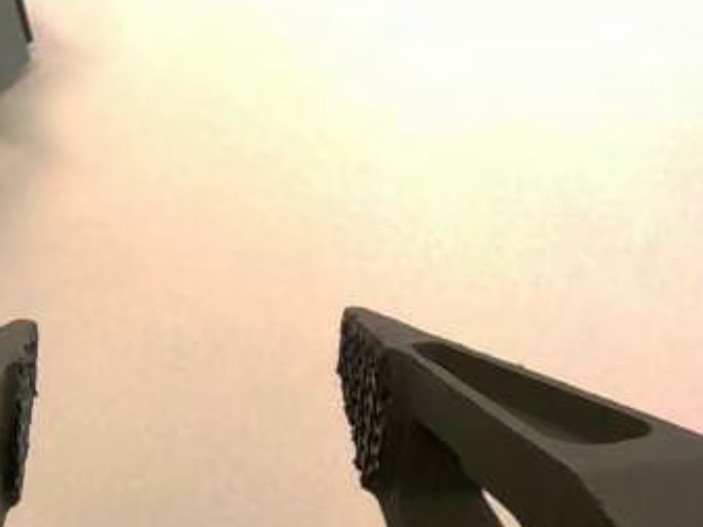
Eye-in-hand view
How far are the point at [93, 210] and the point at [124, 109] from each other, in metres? about 0.067 metres
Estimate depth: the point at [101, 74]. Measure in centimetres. about 49.8 centimetres
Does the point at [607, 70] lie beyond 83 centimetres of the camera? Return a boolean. false
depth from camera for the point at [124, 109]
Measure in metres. about 0.490 metres
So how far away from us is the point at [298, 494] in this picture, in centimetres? about 41.9 centimetres
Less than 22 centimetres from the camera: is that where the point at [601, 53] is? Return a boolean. false
